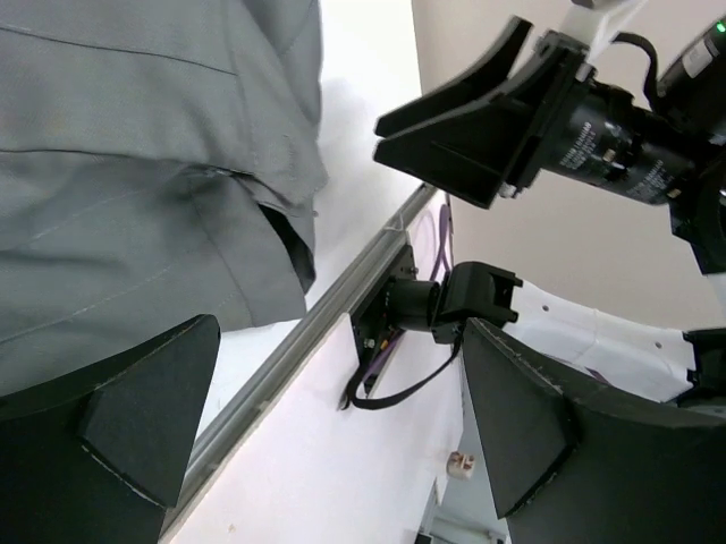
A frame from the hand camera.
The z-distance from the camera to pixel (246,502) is 33.0 centimetres.
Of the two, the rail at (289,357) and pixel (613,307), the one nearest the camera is the rail at (289,357).
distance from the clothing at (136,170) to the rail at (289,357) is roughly 22.4 centimetres
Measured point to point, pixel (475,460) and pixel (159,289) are 93.1 centimetres apart.
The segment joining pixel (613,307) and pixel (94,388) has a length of 80.4 centimetres.
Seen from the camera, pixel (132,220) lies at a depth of 20.3 centimetres.
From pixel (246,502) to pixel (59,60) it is 30.5 centimetres.
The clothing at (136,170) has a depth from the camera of 19.1 centimetres.
